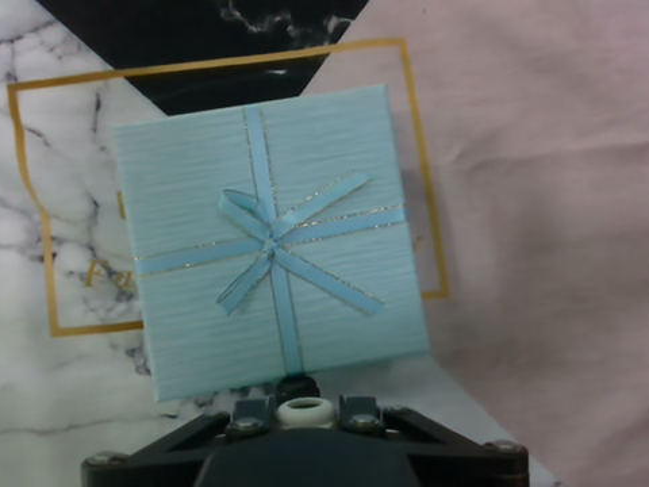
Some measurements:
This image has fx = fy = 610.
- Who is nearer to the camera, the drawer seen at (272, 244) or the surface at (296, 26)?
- The drawer seen at (272, 244)
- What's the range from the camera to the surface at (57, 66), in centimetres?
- 39.1 centimeters
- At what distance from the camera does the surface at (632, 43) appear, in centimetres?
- 42.0 centimeters
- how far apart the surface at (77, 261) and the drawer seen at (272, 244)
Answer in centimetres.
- 13.8 centimeters
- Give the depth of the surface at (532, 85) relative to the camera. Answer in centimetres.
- 41.5 centimeters
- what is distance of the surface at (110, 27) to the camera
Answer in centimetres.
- 39.4 centimeters
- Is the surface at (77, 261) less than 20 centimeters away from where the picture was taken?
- No
